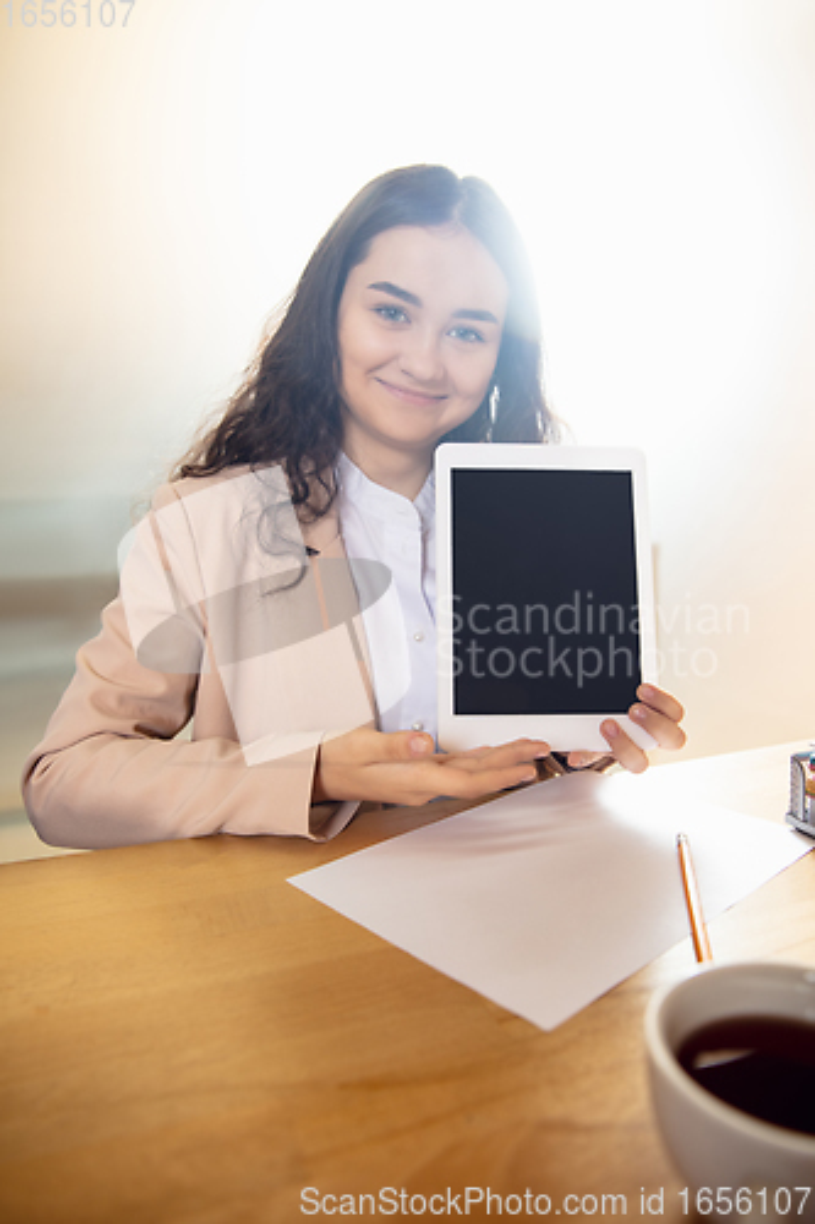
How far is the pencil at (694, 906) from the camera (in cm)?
49.5
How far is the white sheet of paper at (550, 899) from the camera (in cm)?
53.5
